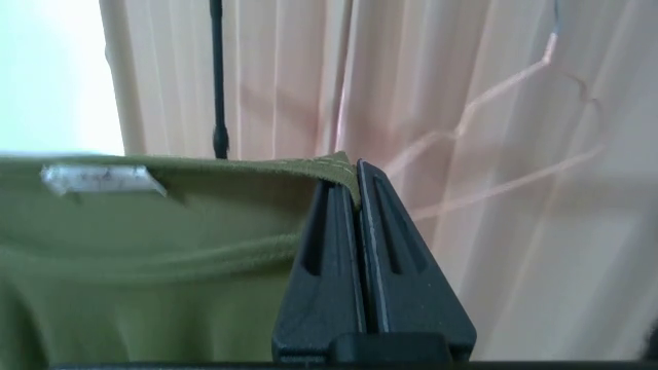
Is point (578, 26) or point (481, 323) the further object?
point (481, 323)

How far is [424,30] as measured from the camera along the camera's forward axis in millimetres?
637

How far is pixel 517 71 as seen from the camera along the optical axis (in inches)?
23.49

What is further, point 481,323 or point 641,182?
point 481,323

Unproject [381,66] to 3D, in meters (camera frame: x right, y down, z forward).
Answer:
(0.117, -0.254, 0.706)

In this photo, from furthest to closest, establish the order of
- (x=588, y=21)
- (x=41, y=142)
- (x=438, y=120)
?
(x=41, y=142)
(x=438, y=120)
(x=588, y=21)

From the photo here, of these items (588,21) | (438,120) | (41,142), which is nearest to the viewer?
(588,21)

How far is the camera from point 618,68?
520 millimetres

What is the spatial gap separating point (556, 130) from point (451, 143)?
17.8 cm

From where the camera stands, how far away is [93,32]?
3.859ft

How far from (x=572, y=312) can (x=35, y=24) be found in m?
1.931

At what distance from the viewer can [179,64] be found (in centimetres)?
98.2

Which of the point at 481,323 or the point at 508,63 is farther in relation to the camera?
the point at 481,323

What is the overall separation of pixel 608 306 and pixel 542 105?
0.410 m

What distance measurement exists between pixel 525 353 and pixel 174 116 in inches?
46.38

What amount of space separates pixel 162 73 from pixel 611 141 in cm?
114.4

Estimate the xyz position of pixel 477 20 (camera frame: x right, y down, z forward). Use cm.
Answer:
(26.4, -29.2, 58.1)

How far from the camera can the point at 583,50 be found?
53.3 cm

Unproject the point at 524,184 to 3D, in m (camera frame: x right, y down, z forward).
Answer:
(0.380, -0.005, 0.641)

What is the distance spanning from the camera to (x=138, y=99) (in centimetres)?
117.5

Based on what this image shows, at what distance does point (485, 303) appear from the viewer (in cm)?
76.1

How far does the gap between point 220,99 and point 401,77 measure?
1.664 feet

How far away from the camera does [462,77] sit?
2.055 ft
